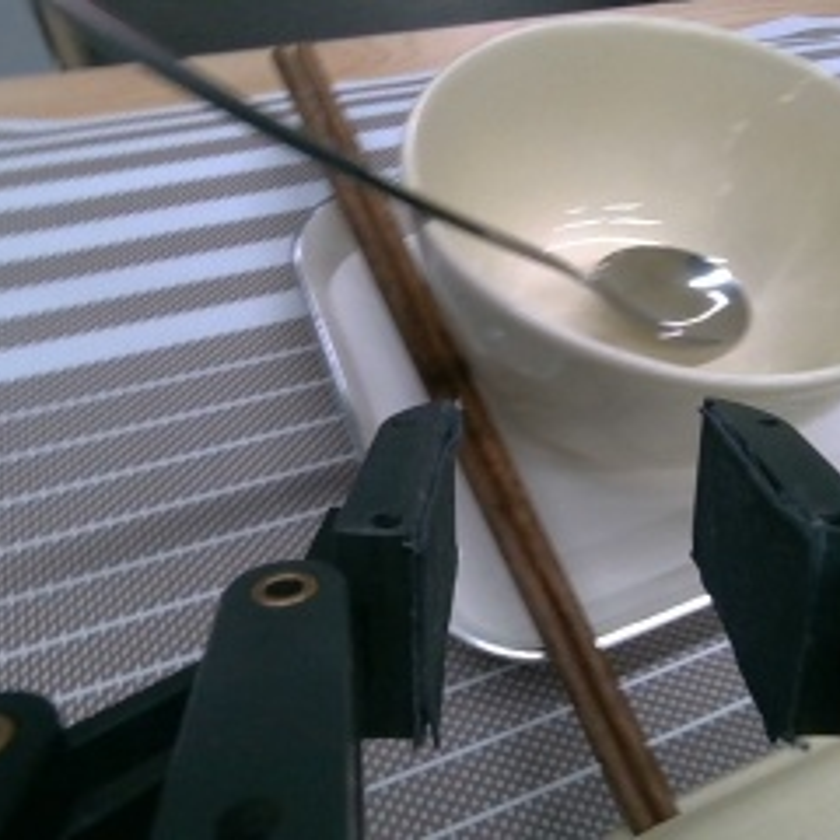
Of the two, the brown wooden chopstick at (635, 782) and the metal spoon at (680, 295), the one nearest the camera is the brown wooden chopstick.
